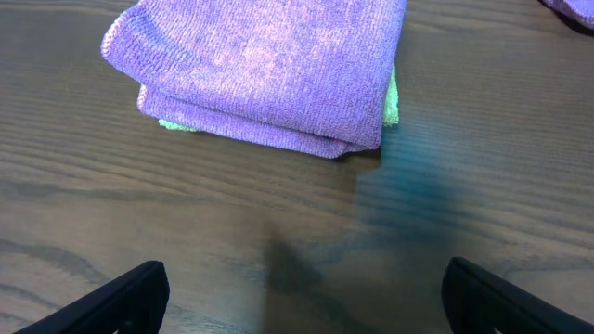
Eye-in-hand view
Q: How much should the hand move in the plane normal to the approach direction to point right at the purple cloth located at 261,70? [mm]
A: 18 mm left / 49 mm up
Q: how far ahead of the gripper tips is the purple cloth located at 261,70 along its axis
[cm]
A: 8.5 cm
